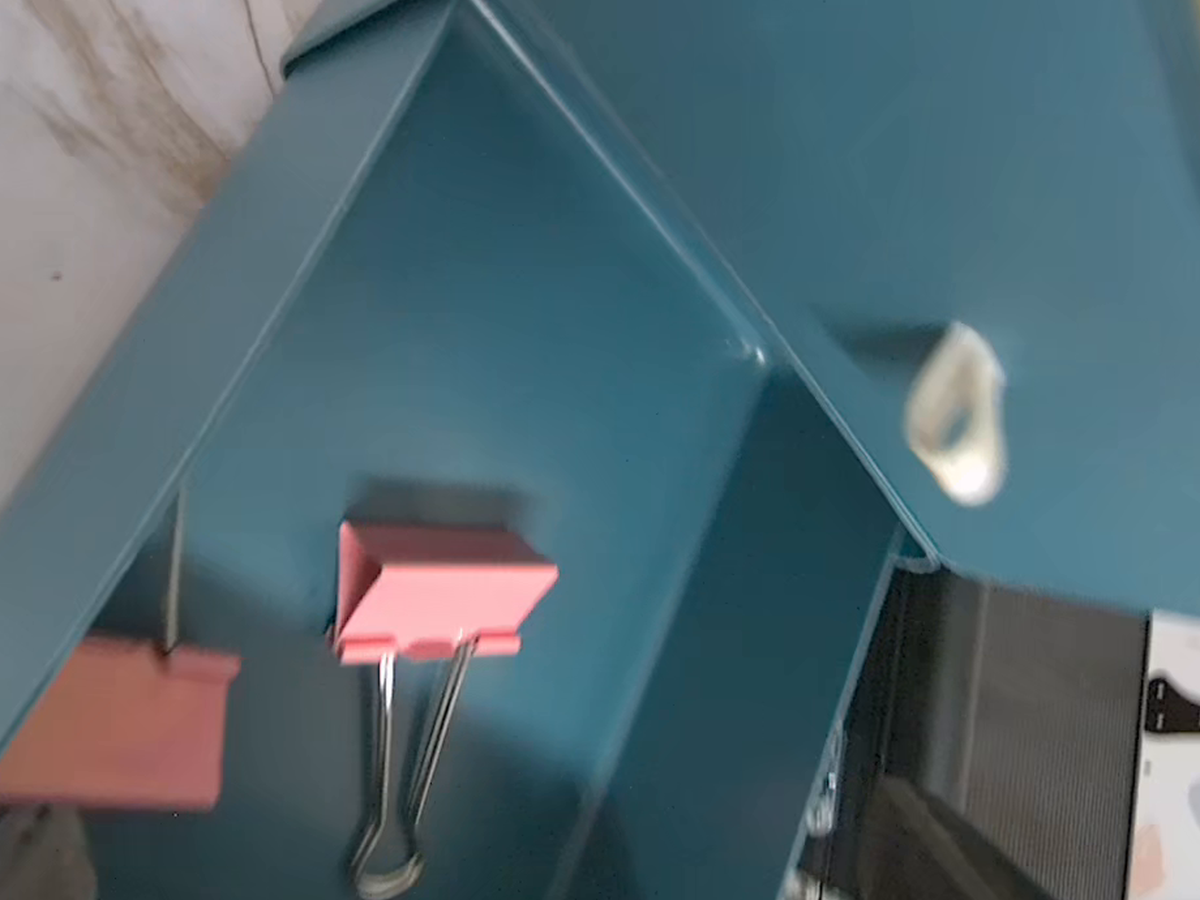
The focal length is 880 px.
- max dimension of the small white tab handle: 0.026 meters.
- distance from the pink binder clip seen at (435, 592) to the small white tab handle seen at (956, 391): 0.109 meters.
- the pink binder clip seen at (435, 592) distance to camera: 0.191 meters.
